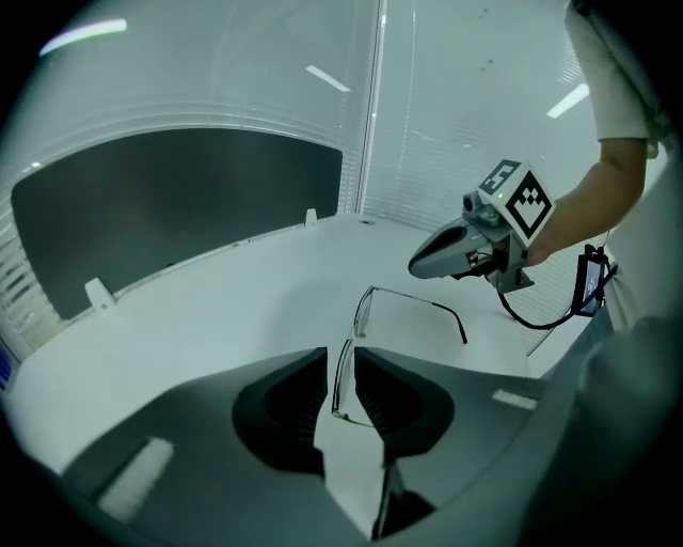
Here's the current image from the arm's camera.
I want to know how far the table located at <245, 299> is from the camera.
It's about 22 centimetres away.
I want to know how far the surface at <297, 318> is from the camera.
It's about 20 centimetres away.
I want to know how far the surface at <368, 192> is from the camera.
It's about 75 centimetres away.
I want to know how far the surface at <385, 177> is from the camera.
It's about 68 centimetres away.
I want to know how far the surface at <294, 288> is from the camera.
It's about 25 centimetres away.
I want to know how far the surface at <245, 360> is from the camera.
It's about 14 centimetres away.
